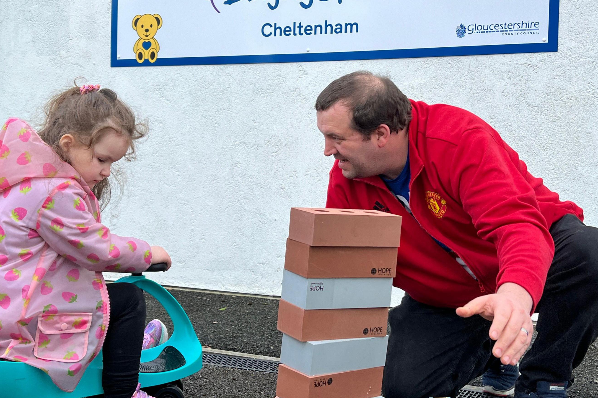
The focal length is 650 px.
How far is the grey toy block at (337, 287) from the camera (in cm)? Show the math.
Edge pixels: (281, 288), (390, 296)
Real size ≈ 24.5 cm
Size in the image = √((390 − 281)² + (296 − 288)²) = 109 px
Depth = focal length × real size ÷ size in the image = 650 × 24.5 ÷ 109 = 146.1 cm
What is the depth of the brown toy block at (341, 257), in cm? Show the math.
Edge pixels: (285, 255), (396, 265)
Real size ≈ 25.0 cm
Size in the image = √((396 − 285)² + (265 − 255)²) = 111 px
Depth = focal length × real size ÷ size in the image = 650 × 25.0 ÷ 111 = 146.4 cm
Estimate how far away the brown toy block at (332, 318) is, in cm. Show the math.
Edge pixels: (277, 318), (386, 328)
Real size ≈ 24.4 cm
Size in the image = √((386 − 277)² + (328 − 318)²) = 109 px
Depth = focal length × real size ÷ size in the image = 650 × 24.4 ÷ 109 = 145.5 cm
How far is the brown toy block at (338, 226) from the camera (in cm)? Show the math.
Edge pixels: (289, 226), (400, 229)
Real size ≈ 24.7 cm
Size in the image = √((400 − 289)² + (229 − 226)²) = 111 px
Depth = focal length × real size ÷ size in the image = 650 × 24.7 ÷ 111 = 144.6 cm
